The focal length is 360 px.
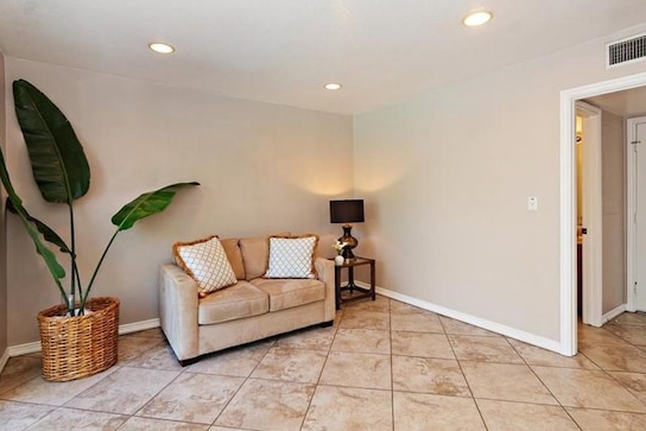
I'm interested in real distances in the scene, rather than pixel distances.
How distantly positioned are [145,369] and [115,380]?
0.20 m

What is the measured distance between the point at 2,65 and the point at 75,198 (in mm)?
1108

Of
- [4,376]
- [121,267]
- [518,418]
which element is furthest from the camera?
[121,267]

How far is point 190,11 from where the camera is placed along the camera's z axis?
206cm

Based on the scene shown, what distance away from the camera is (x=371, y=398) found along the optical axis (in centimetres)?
225

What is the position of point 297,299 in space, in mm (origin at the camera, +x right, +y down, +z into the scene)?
(-226, 747, 3206)

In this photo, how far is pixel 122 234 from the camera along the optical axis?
10.7ft

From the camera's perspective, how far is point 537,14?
2.13m

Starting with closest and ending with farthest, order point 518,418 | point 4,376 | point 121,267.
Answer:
point 518,418 → point 4,376 → point 121,267

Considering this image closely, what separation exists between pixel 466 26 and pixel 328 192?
2.65m

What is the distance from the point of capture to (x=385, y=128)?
4325mm

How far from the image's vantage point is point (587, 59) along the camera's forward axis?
2537 mm

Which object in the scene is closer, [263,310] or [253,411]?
[253,411]

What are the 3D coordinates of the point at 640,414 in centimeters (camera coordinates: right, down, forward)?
(178, 111, 202)

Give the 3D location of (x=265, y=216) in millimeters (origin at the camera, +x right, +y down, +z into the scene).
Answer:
(-661, 9, 4114)

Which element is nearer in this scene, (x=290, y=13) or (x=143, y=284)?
(x=290, y=13)

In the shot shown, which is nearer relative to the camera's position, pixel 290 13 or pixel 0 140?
pixel 290 13

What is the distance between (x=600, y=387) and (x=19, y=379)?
389 centimetres

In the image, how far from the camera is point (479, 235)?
3368 mm

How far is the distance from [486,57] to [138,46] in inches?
105

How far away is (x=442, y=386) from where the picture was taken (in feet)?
7.77

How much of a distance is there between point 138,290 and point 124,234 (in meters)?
0.54

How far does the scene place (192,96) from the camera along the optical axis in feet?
11.8
